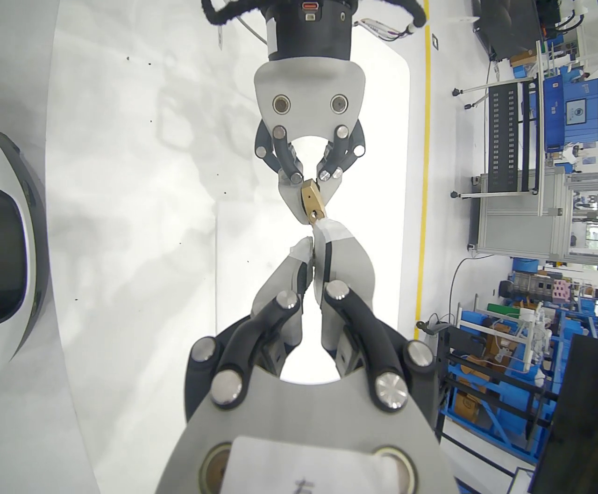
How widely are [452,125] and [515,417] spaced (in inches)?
117.95

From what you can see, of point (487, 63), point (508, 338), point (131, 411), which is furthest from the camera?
point (487, 63)

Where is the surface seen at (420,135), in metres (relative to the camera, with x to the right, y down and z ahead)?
(1.011, -0.853, 1.868)

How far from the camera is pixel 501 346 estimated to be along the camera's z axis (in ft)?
7.898

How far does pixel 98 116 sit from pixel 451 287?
3144mm

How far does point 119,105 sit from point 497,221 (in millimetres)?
3354

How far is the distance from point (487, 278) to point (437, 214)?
240.2cm

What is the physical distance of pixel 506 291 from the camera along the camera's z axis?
4258mm

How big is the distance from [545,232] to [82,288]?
3356 mm

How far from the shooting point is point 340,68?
0.138 m

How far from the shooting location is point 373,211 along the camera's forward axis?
466 millimetres

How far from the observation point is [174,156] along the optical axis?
0.255m

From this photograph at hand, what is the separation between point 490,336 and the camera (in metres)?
2.496

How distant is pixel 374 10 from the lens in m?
1.394

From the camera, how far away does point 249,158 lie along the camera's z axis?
0.305 m

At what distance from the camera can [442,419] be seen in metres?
2.456

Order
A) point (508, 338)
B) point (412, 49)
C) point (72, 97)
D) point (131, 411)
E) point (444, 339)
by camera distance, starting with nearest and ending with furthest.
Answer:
1. point (72, 97)
2. point (131, 411)
3. point (412, 49)
4. point (444, 339)
5. point (508, 338)

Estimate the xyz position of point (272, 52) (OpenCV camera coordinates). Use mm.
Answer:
(-21, -125, 145)

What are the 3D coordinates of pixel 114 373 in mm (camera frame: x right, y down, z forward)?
(-220, 161, 236)

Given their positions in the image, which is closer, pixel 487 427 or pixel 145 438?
pixel 145 438

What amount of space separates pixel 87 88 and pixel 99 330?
257 mm

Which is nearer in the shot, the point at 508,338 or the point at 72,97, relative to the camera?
the point at 72,97

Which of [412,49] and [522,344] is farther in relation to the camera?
[522,344]
